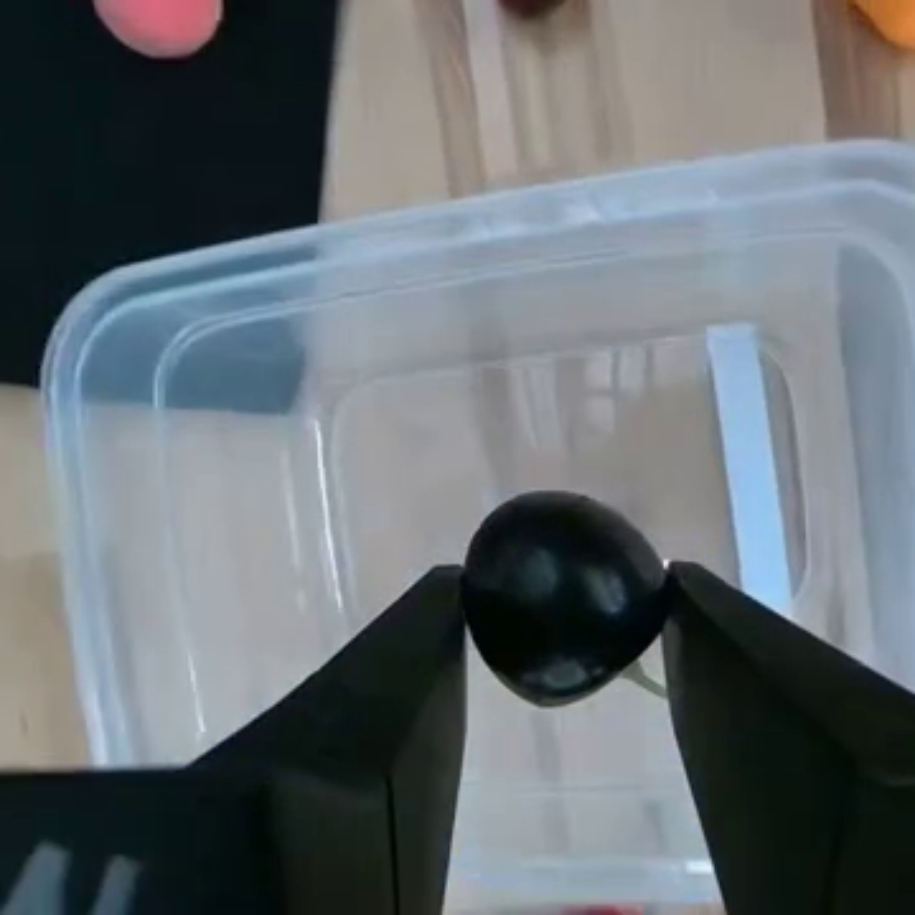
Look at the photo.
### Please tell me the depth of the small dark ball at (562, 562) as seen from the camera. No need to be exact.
10 cm.

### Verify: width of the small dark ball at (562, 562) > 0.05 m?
No.

